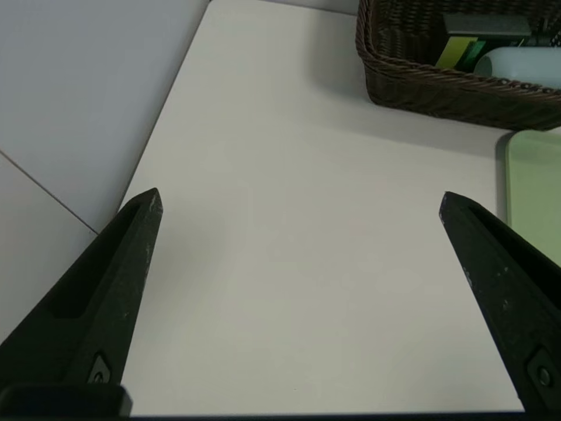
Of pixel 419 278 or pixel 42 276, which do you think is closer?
pixel 42 276

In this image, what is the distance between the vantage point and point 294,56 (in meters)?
0.521

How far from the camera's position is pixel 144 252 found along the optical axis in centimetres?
10.2

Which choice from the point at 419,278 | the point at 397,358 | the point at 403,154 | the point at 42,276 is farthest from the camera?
the point at 403,154

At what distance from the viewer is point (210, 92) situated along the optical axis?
0.491 metres

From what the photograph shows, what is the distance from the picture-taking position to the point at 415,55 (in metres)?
0.513

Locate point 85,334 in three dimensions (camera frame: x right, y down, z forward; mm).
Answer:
(-36, 23, 69)

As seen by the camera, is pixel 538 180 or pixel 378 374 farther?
pixel 538 180

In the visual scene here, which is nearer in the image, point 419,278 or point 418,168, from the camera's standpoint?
point 419,278

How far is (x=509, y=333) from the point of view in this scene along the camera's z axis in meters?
0.090

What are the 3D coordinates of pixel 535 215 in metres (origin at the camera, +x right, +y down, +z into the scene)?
(0.288, 0.006, 0.426)

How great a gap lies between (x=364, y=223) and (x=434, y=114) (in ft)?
0.581

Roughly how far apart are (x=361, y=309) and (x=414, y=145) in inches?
8.44

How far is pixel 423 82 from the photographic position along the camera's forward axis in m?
0.392

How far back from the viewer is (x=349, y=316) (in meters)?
0.376

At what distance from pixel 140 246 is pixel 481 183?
44.0 centimetres

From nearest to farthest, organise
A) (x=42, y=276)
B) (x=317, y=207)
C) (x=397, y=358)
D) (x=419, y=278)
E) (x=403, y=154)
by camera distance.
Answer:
(x=42, y=276), (x=397, y=358), (x=419, y=278), (x=317, y=207), (x=403, y=154)

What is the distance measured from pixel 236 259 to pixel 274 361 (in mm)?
109

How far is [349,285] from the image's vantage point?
1.277 feet

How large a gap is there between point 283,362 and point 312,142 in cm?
25.4

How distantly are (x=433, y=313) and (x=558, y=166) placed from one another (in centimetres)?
24.8

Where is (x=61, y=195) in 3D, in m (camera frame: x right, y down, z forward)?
(-0.199, -0.014, 0.338)

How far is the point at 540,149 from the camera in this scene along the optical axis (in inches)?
18.22
